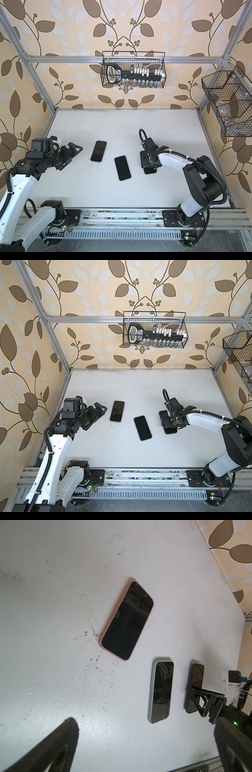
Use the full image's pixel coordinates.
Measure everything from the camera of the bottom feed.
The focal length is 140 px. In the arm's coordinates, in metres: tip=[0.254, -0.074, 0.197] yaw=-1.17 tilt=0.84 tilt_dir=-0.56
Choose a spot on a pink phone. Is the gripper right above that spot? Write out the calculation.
Pink phone: at (127, 621)
Going straight down, the gripper lands at: (68, 677)
Gap right in the image: about 0.105 m
Gap up in the image: about 0.094 m
Image right, in the arm's axes = (cos(yaw), sin(yaw)) = (cos(-1.17), sin(-1.17)) = (0.390, -0.921)
Image up, in the arm's axes = (-sin(yaw), cos(yaw)) = (0.921, 0.390)
Move = gap right * image right + gap up * image up = 0.105 * (0.390, -0.921) + 0.094 * (0.921, 0.390) = (0.128, -0.060) m
Target = tip + move = (0.254, -0.074) + (0.128, -0.060) = (0.382, -0.134) m
Length of the move = sqrt(0.128^2 + (-0.060)^2) = 0.141 m
Lined up (within 0.02 m)? 0.141 >= 0.02, so no
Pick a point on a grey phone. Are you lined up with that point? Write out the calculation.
Grey phone: at (160, 692)
Going straight down, the gripper lands at: (68, 677)
Gap right in the image: about 0.209 m
Gap up in the image: about -0.068 m
Image right, in the arm's axes = (cos(yaw), sin(yaw)) = (cos(-1.17), sin(-1.17)) = (0.390, -0.921)
Image up, in the arm's axes = (-sin(yaw), cos(yaw)) = (0.921, 0.390)
Move = gap right * image right + gap up * image up = 0.209 * (0.390, -0.921) + (-0.068) * (0.921, 0.390) = (0.019, -0.219) m
Target = tip + move = (0.254, -0.074) + (0.019, -0.219) = (0.273, -0.293) m
Length of the move = sqrt(0.019^2 + (-0.219)^2) = 0.220 m
Lined up (within 0.02 m)? 0.220 >= 0.02, so no
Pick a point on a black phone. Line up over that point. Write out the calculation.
Black phone: at (197, 672)
Going straight down, the gripper lands at: (68, 677)
Gap right in the image: about 0.381 m
Gap up in the image: about -0.042 m, after correcting for the viewing angle (in raw pixels, the point is above the landing spot)
Image right, in the arm's axes = (cos(yaw), sin(yaw)) = (cos(-1.17), sin(-1.17)) = (0.390, -0.921)
Image up, in the arm's axes = (-sin(yaw), cos(yaw)) = (0.921, 0.390)
Move = gap right * image right + gap up * image up = 0.381 * (0.390, -0.921) + (-0.042) * (0.921, 0.390) = (0.110, -0.367) m
Target = tip + move = (0.254, -0.074) + (0.110, -0.367) = (0.364, -0.441) m
Length of the move = sqrt(0.110^2 + (-0.367)^2) = 0.383 m
Already lined up (within 0.02 m)? 0.383 >= 0.02, so no
